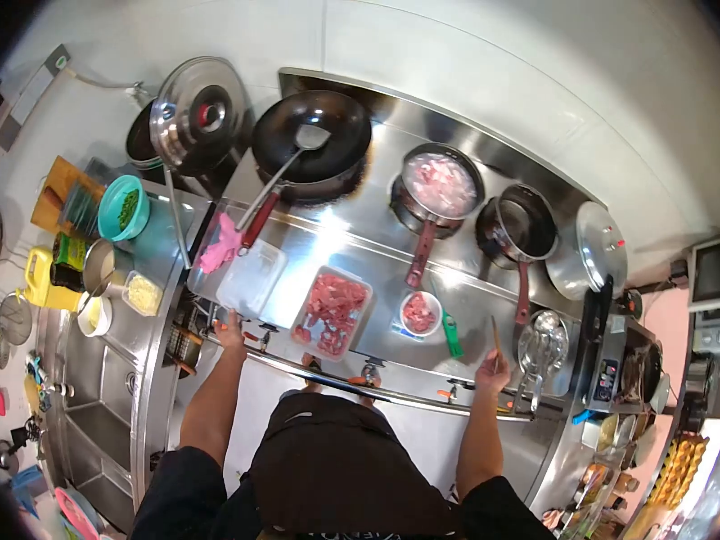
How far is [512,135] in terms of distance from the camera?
2.360 feet

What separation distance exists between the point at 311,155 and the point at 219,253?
0.401 m

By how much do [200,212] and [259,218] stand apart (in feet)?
0.928

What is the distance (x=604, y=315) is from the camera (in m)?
0.552

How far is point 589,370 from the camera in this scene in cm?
71.6

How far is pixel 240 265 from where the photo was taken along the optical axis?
2.378ft

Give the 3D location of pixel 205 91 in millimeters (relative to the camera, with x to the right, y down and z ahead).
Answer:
(-473, -542, 608)

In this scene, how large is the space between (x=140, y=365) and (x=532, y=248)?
50.20 inches

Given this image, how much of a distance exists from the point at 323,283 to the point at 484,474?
21.95 inches

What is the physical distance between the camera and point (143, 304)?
610 mm

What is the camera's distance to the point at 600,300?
0.554 meters

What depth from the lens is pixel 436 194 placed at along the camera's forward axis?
27.36 inches

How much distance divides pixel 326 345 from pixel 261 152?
23.14 inches

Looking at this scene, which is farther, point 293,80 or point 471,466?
point 293,80

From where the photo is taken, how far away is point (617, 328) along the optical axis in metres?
0.663

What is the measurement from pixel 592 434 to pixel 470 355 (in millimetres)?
669

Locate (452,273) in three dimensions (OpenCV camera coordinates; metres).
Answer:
(0.271, 0.008, 0.780)

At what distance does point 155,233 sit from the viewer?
2.291 feet

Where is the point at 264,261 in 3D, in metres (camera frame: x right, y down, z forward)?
(-0.264, -0.026, 0.735)
